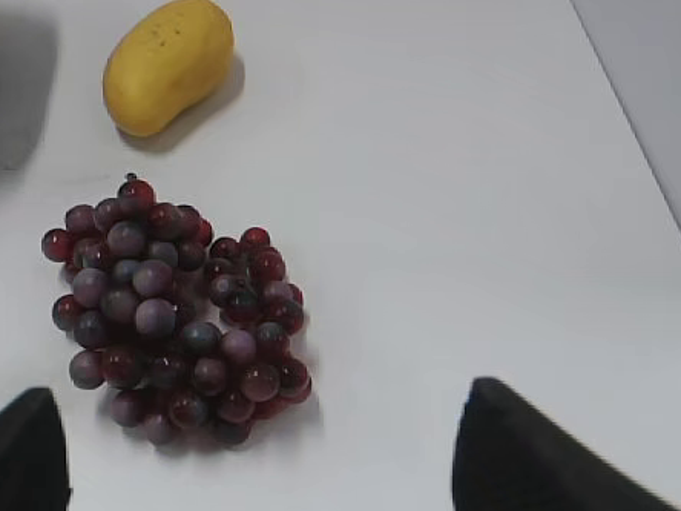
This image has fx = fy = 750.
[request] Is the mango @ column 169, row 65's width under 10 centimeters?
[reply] Yes.
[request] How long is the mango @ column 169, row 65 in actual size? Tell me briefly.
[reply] 9.9 centimeters, roughly.
